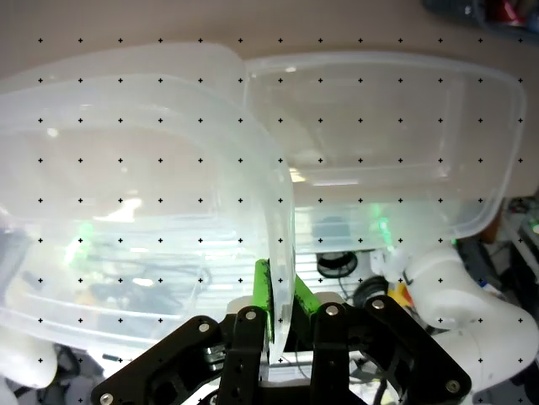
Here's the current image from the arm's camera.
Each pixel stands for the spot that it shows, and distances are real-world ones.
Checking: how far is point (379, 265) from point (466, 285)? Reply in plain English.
Measured in 3D, the distance from point (379, 265) to point (466, 285) is 0.251 metres.

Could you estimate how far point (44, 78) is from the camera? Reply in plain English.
The depth of point (44, 78) is 0.298 metres.

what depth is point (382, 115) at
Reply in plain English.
Point (382, 115) sits 0.344 metres from the camera.

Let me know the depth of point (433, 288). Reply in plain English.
The estimated depth of point (433, 288) from the camera is 0.426 metres.

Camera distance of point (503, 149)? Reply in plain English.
From where the picture was taken, point (503, 149) is about 0.361 metres away.

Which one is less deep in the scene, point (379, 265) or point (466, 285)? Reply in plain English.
Of point (379, 265) and point (466, 285), the shallower in depth is point (466, 285).

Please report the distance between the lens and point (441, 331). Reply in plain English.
The distance between the lens and point (441, 331) is 0.422 metres.

